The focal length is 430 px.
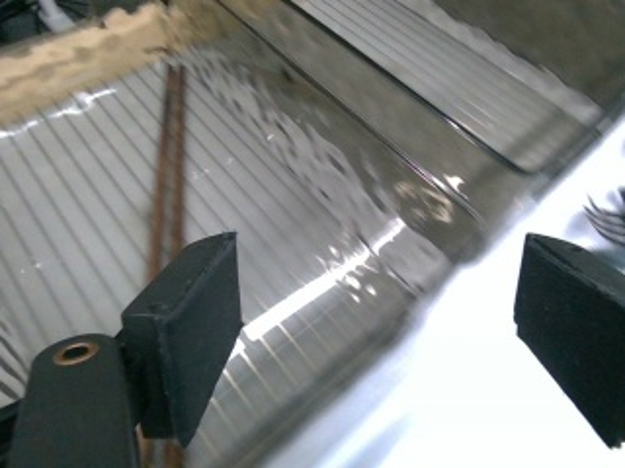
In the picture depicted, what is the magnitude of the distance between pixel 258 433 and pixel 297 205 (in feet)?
0.38

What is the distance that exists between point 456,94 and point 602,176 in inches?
4.20

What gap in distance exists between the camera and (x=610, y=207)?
0.778ft

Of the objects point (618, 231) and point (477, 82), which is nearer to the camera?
point (618, 231)

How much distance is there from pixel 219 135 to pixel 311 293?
0.12 meters

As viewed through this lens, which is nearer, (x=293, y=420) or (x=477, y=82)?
(x=293, y=420)

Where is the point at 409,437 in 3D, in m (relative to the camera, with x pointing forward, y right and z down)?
(0.176, 0.041, 0.086)

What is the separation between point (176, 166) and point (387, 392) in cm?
16.5

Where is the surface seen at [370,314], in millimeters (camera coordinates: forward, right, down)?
(203, 28, 39)

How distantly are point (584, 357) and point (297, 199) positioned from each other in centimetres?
17.7

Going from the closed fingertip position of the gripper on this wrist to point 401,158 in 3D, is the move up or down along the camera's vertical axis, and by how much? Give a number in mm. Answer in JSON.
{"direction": "up", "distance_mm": 44}

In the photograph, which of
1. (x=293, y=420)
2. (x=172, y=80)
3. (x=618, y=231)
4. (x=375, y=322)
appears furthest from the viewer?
(x=172, y=80)

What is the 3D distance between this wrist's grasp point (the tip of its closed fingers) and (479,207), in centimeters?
8.8

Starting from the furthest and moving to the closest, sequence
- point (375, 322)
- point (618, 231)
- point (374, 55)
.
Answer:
point (374, 55)
point (618, 231)
point (375, 322)

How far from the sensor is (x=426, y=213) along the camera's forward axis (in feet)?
0.70

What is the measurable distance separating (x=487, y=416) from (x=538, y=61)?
0.812ft

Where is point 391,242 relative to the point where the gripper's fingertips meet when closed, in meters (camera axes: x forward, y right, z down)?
(0.111, 0.025, -0.003)

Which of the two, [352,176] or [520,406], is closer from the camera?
[520,406]

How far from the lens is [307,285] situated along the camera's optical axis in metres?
0.21

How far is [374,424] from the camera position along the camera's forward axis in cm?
17.9

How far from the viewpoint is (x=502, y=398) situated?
0.18 metres

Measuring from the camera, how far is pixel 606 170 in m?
0.25

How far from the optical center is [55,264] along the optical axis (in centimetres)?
21.4

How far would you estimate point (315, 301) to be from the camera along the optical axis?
0.21 m

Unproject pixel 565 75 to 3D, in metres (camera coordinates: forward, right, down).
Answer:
(0.280, 0.175, -0.110)

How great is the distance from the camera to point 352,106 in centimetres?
20.4

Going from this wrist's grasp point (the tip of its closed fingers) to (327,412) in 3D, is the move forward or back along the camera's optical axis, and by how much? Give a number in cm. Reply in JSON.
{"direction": "forward", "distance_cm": 6.9}
